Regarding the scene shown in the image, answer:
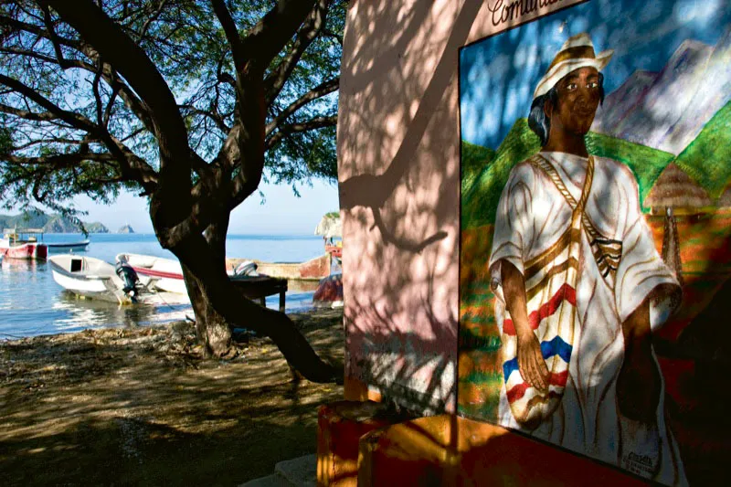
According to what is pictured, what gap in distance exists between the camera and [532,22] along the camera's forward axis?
9.92 ft

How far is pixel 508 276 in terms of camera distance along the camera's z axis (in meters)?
3.09

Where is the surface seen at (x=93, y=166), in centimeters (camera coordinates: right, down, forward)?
(-551, -156, 1164)

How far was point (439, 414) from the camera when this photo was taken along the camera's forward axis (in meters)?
3.64

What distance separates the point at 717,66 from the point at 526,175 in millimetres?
1009

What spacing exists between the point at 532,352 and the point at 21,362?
414 inches

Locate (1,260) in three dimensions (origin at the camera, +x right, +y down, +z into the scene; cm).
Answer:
(-3437, 164, 5419)

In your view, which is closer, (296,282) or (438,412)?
(438,412)

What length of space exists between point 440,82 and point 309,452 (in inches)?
154

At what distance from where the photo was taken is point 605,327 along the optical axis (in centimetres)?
259

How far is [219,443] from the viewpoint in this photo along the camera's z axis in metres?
6.19

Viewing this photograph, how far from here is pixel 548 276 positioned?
2871 mm

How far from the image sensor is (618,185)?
2.56 m

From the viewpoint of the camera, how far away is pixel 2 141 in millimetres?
10164

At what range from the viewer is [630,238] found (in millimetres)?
2498

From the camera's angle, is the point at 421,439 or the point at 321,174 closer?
the point at 421,439

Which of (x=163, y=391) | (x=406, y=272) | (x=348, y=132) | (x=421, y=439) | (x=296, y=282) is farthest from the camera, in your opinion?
(x=296, y=282)

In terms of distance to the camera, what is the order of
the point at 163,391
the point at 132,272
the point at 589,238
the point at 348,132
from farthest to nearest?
1. the point at 132,272
2. the point at 163,391
3. the point at 348,132
4. the point at 589,238

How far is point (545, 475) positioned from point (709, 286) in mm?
1260

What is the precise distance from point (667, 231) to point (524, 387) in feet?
3.56

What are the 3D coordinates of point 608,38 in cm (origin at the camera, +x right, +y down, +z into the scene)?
(110, -93, 261)

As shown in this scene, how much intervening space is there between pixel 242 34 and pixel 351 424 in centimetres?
890

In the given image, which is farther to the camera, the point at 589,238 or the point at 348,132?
the point at 348,132
